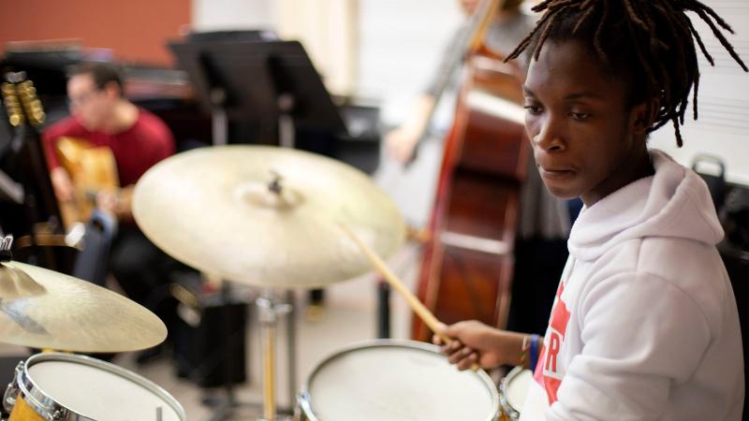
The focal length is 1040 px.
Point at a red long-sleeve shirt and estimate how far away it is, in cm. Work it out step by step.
Location: (121, 144)
Edges: (42, 139), (173, 147)
Size in pixels = √((173 - 42)² + (147 - 139)²) = 131 px
Actual size ≈ 43.9 cm
Depth = focal length × actual size / size in pixels = 1040 × 43.9 / 131 = 348.5 cm
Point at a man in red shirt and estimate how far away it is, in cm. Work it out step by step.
Location: (132, 164)
Edges: (90, 65), (168, 324)
Size in pixels = √((168 - 90)² + (324 - 65)²) = 270 px
Actual size ≈ 88.7 cm
Depth = focal length × actual size / size in pixels = 1040 × 88.7 / 270 = 341.7 cm
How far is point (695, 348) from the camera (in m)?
1.599
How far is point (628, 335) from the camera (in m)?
1.595
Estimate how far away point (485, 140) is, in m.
2.845
